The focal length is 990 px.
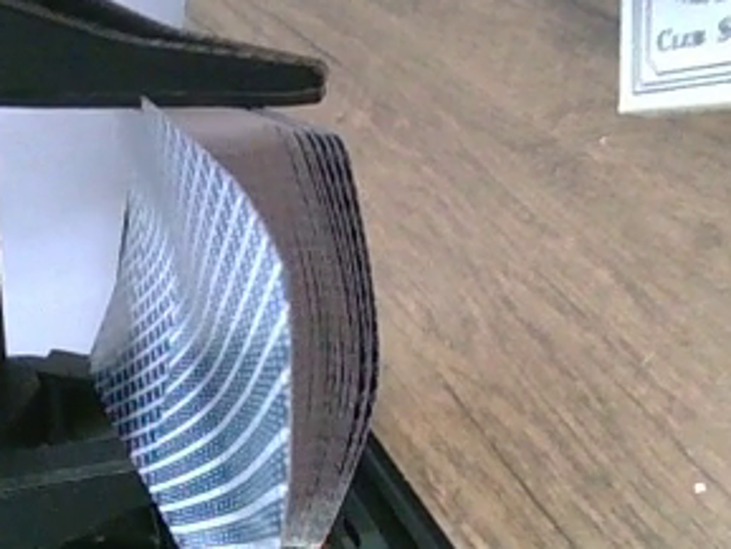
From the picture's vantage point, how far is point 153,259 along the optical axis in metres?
0.147

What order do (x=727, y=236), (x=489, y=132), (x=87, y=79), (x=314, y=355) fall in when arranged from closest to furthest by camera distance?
(x=314, y=355)
(x=87, y=79)
(x=727, y=236)
(x=489, y=132)

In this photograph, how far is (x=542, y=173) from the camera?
301mm

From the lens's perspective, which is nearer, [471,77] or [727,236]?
[727,236]

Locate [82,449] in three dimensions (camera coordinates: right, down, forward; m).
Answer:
(-0.050, 0.031, 0.171)

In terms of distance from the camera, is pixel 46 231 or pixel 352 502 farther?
pixel 46 231

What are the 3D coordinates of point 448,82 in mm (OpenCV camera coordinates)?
(27, -65, 340)

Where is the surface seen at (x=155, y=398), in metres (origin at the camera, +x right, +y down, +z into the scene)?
(-0.032, 0.019, 0.148)

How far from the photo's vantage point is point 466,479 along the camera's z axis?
1.119 ft

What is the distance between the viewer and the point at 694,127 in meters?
0.252

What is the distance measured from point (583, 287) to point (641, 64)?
0.072 meters

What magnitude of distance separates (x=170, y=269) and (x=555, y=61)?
18.6 centimetres

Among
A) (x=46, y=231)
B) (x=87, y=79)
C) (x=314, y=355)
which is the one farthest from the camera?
(x=46, y=231)

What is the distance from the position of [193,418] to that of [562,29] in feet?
0.658

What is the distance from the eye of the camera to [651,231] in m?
0.266

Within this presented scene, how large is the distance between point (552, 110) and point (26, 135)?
436 millimetres

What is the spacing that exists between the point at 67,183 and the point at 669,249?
487 mm

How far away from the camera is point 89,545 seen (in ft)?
1.129

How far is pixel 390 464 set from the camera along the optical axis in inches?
15.29

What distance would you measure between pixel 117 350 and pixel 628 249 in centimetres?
15.4

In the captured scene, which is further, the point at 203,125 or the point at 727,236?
the point at 727,236

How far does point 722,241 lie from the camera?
246 mm

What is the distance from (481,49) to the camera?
0.324m
